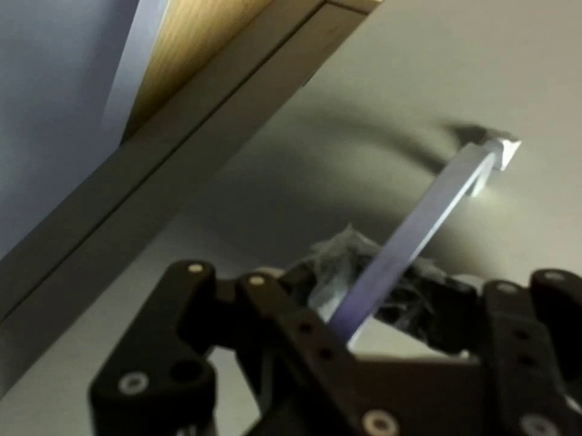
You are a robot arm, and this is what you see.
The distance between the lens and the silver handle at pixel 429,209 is 0.136m.
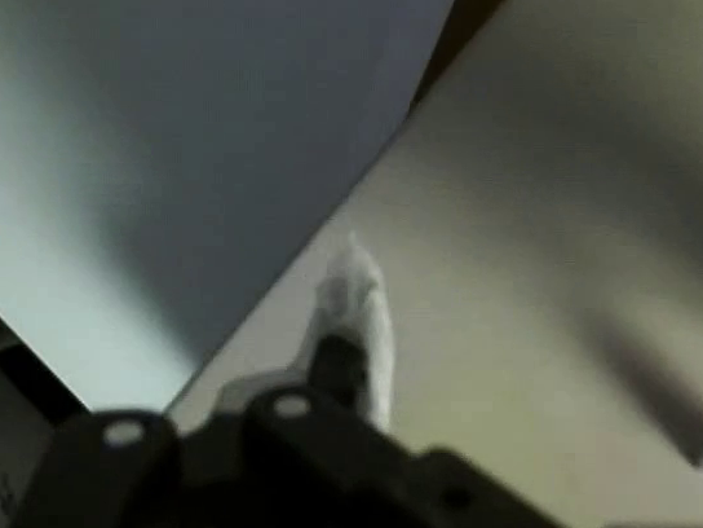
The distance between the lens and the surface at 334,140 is 0.481m.
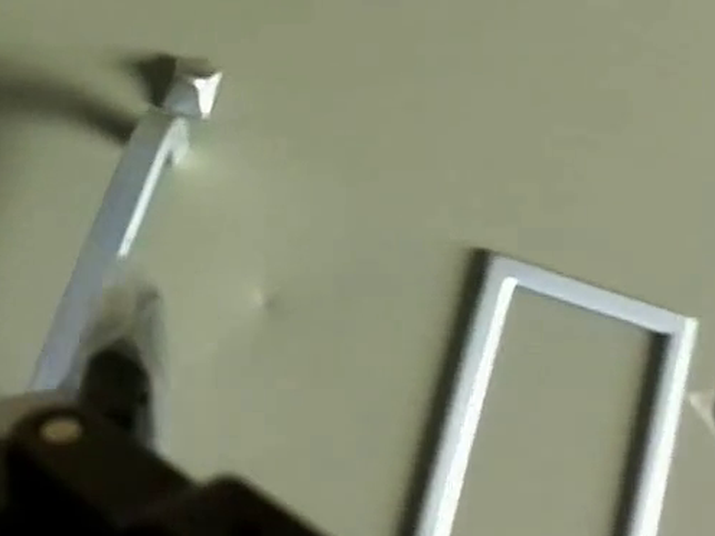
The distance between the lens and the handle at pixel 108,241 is 0.307m.
